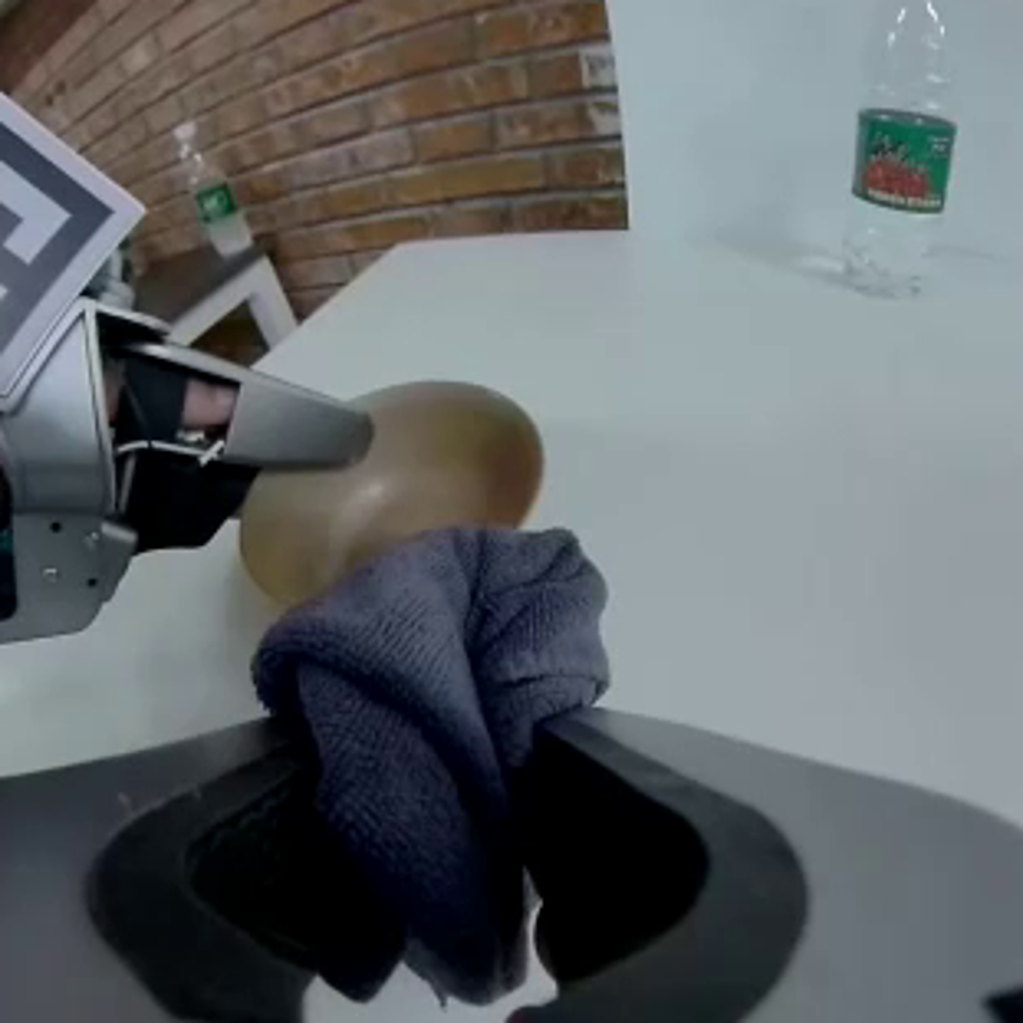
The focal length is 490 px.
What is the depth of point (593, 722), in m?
0.089
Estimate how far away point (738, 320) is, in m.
0.279
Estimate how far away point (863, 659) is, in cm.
12.8
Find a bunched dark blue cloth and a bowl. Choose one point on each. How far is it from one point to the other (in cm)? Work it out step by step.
Bunched dark blue cloth: at (435, 698), depth ≈ 8.5 cm
Bowl: at (419, 475), depth ≈ 21.7 cm
Gap across the image ≈ 3.7 cm
Depth gap = 21.7 - 8.5 = 13.2 cm
Distance = sqrt(gap across the image^2 + depth gap^2) = sqrt(3.7^2 + 13.2^2) = 13.7 cm
